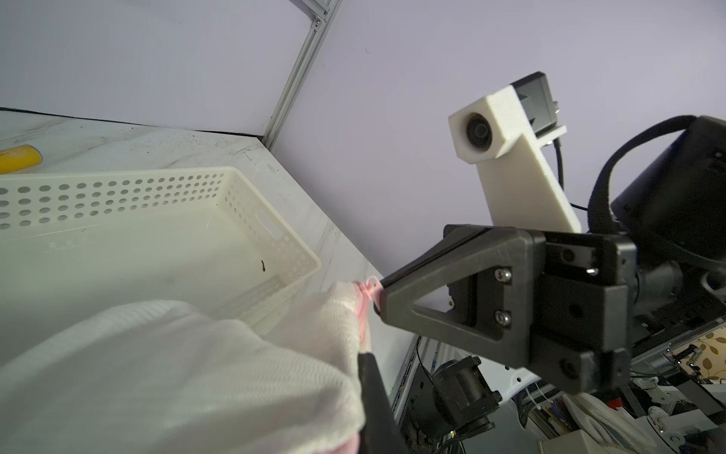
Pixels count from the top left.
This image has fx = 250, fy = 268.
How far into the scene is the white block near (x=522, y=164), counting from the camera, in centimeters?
about 14.2 cm
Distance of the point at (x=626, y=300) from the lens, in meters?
about 0.112 m
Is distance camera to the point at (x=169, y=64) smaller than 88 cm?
yes
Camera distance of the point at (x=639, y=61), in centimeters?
about 45.1 cm
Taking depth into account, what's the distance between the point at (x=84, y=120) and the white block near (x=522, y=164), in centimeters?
about 67.8 cm
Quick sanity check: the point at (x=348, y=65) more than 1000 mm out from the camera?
no
